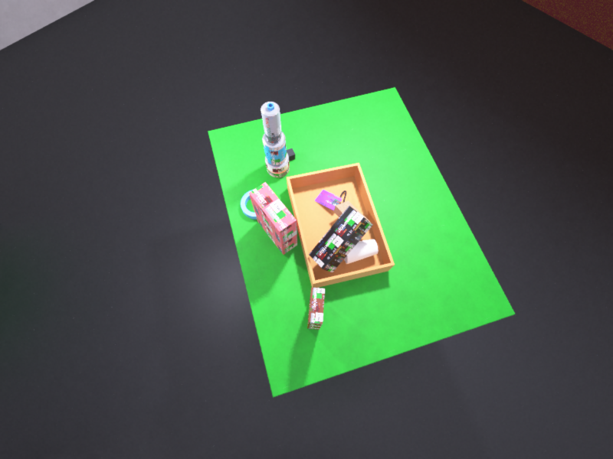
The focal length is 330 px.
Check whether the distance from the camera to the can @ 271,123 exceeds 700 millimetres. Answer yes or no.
yes
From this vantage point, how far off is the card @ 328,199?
1162 millimetres
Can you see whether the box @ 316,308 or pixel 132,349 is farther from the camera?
pixel 132,349
